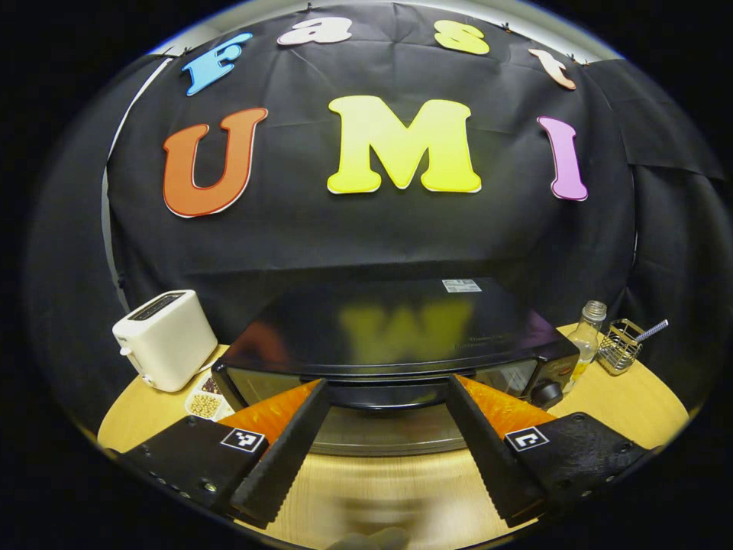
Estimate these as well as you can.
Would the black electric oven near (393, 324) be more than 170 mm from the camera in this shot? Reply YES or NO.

YES

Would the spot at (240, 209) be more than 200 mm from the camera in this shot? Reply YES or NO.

YES

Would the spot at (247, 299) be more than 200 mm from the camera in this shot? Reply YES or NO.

YES

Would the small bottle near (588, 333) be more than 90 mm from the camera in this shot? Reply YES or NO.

YES

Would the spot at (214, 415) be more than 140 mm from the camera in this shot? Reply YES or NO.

YES

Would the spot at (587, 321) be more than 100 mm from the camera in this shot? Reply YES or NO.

YES

